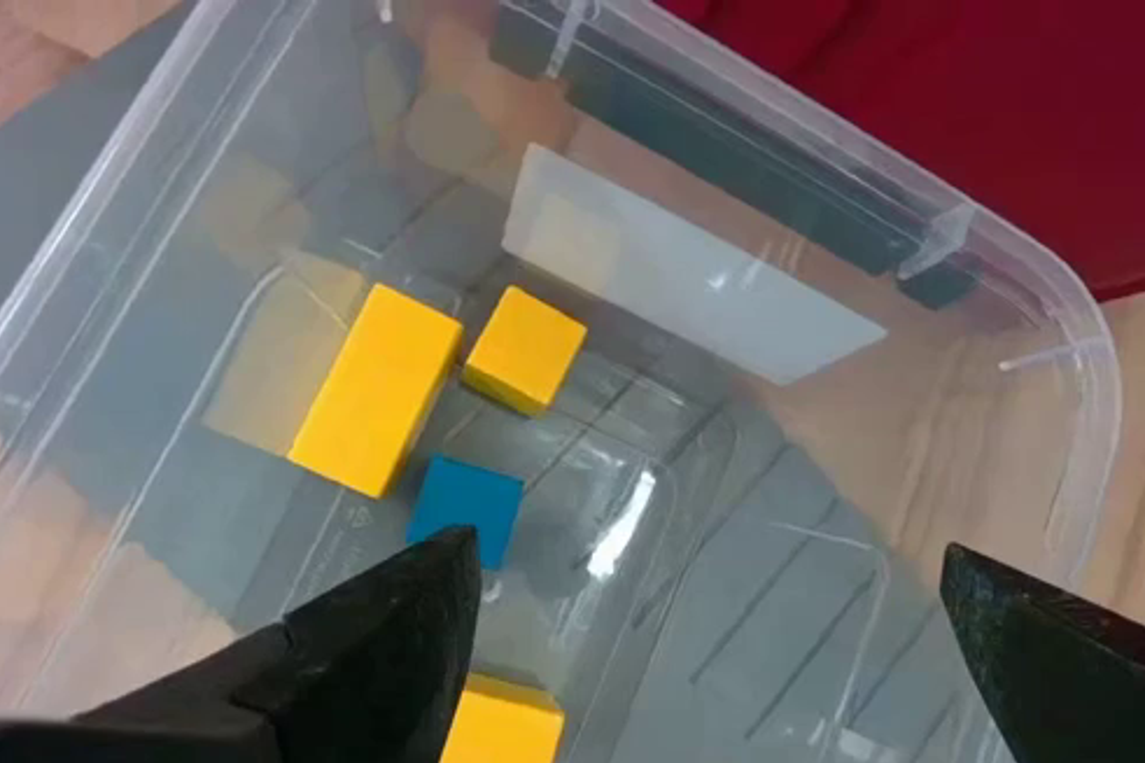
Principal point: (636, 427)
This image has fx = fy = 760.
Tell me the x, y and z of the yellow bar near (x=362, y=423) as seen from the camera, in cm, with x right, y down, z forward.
(-8.5, -0.1, 23.4)
